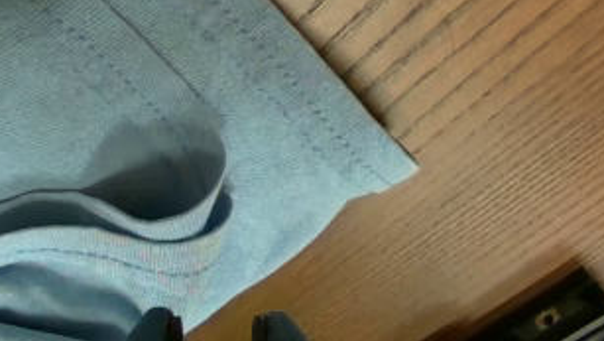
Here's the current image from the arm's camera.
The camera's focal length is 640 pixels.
- Distance (the spot at (219, 227), the spot at (331, 336)) (cm): 10.9
- range to the spot at (203, 46) (cm): 13.3
- depth of the spot at (8, 223) (cm): 14.2
